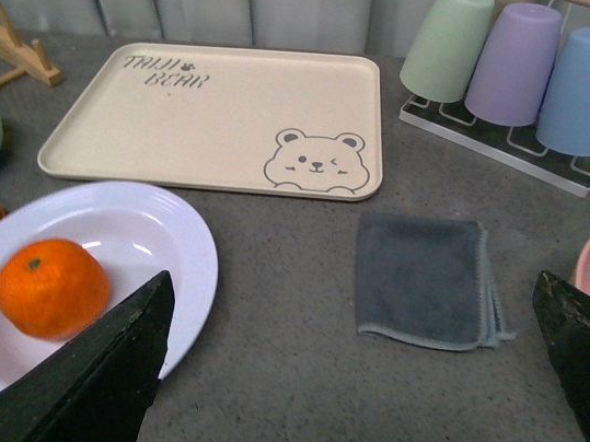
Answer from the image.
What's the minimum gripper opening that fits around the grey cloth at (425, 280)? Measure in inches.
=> I'd estimate 4.8 inches.
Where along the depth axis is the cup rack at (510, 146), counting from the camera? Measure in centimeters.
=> Its depth is about 50.8 centimeters.
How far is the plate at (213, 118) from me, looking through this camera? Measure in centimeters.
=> Roughly 54.6 centimeters from the viewpoint.
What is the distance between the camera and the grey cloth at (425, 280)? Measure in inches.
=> Maybe 15.0 inches.
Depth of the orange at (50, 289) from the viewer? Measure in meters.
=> It's roughly 0.310 meters from the lens.
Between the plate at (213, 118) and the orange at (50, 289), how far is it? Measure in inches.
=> I'd say 11.5 inches.
